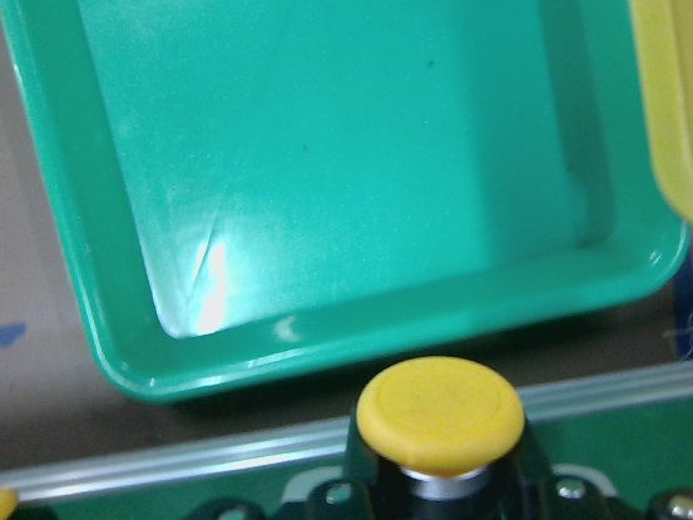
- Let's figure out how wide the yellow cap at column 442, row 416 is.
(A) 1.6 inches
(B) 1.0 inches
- A
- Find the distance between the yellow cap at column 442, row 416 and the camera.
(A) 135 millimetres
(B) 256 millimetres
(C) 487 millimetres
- A
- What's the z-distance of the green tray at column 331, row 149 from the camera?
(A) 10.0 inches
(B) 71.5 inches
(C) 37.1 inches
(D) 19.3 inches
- A
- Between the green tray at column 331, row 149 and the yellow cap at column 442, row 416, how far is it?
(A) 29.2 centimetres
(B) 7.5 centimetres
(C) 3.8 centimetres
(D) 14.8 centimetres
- D
